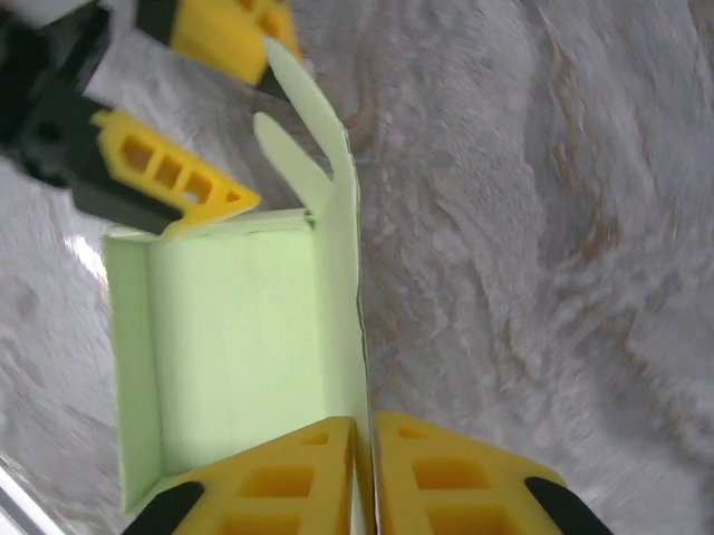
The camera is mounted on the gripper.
Input: distance from camera to pixel <105, 513>?
Output: 26.0cm
Input: How far would I have to move to get from pixel <396, 311> to pixel <132, 101> in a straight line?
Output: 19.9cm
Input: does pixel <504, 253> sit further than 40cm away from the lens
Output: no
Input: what is distance of pixel <478, 168> to the camera
Output: 25.4cm
Input: Let me know whether pixel <396, 311> is farther from the camera than 40cm.
Output: no
